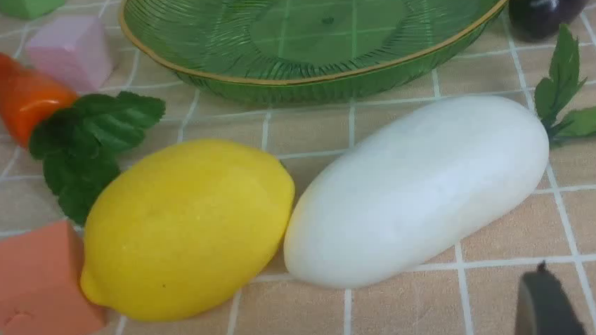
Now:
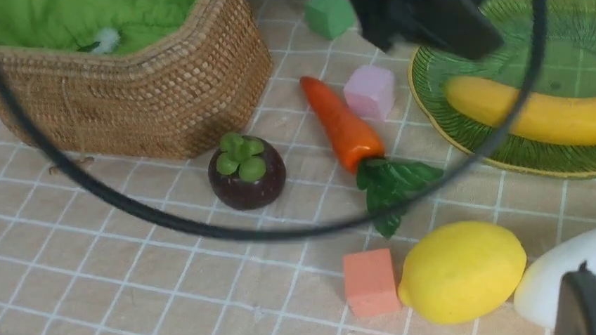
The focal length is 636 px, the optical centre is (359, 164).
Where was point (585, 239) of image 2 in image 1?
[377, 135]
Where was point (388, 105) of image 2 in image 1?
[100, 66]
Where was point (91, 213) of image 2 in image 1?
out of view
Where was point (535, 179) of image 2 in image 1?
[311, 116]
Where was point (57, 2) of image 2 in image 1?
out of view
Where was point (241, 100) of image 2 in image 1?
out of view
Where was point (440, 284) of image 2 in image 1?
[136, 232]
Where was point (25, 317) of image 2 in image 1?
out of view
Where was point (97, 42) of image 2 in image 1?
out of view
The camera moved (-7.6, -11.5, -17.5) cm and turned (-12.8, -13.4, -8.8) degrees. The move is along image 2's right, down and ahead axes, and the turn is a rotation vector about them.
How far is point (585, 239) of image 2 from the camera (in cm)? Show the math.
Same point in image 1: (377, 135)
Lens distortion: small
Corrected for the turn = (377, 135) rotated by (12.8, 13.4, 8.8) degrees = (549, 0)
Parallax in y = 0 - 239 = -239 px
Pixels from centre = 0 - 164 = -164 px
Depth = (focal length * move down - pixels from centre * move ahead) / parallax = (636 * (-11.5) - (-164) * (-17.5)) / (-239) = (-7314 - 2870) / (-239) = -10184 / (-239) = 42.6 cm
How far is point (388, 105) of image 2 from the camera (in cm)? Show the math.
Same point in image 1: (100, 66)
Lens distortion: small
Corrected for the turn = (100, 66) rotated by (12.8, 13.4, 8.8) degrees = (278, -104)
Parallax in y = -104 - 105 = -209 px
Pixels from centre = -104 - 164 = -268 px
Depth = (focal length * move down - pixels from centre * move ahead) / parallax = (636 * (-11.5) - (-268) * (-17.5)) / (-209) = (-7314 - 4690) / (-209) = -12004 / (-209) = 57.4 cm
